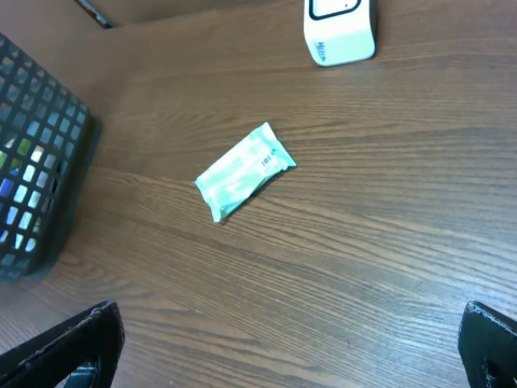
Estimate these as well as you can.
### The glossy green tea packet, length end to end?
about 0.126 m

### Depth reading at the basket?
about 0.563 m

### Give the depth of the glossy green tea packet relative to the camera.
about 0.463 m

